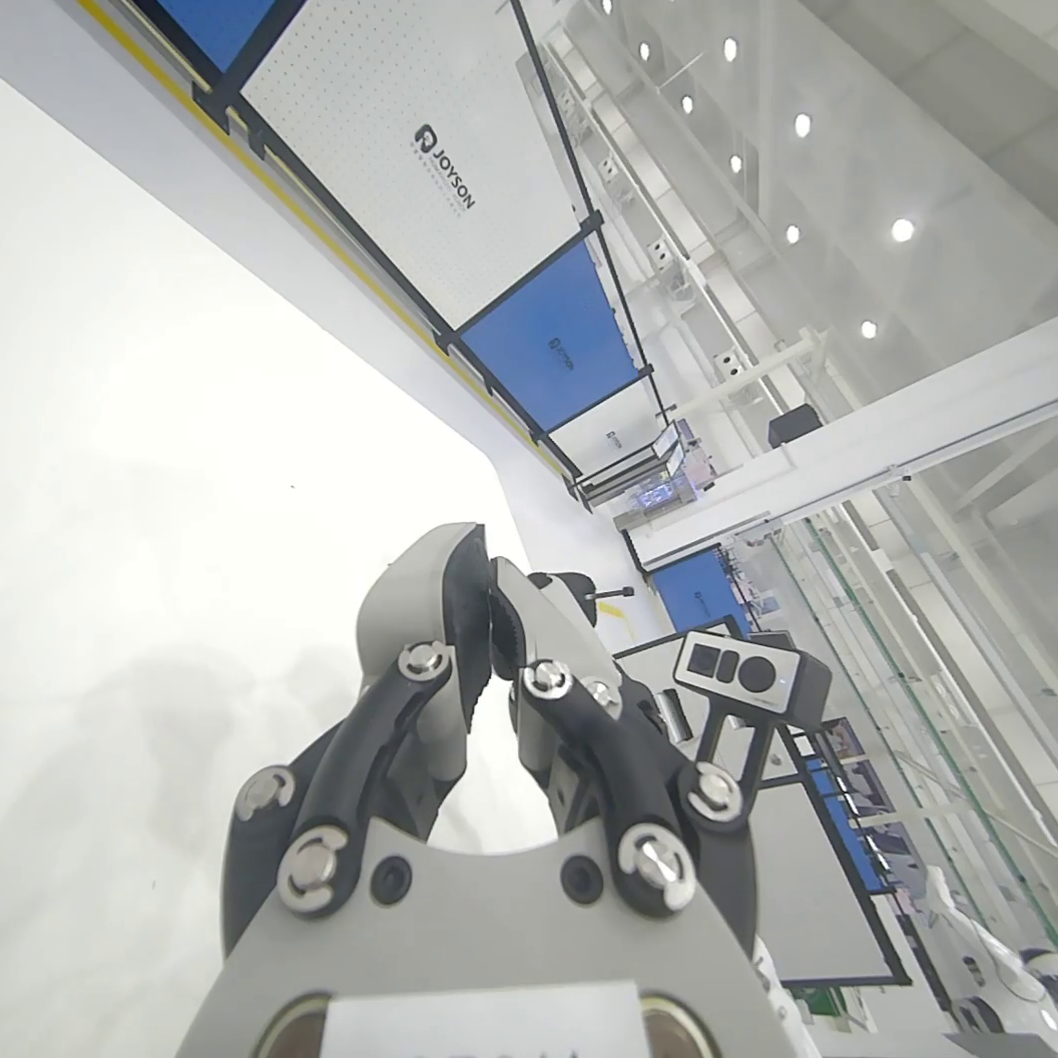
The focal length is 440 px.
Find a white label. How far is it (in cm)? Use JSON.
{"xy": [571, 1019], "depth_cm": 4.8}
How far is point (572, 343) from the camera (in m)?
2.354
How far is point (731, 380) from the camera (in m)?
3.675
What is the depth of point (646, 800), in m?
0.065
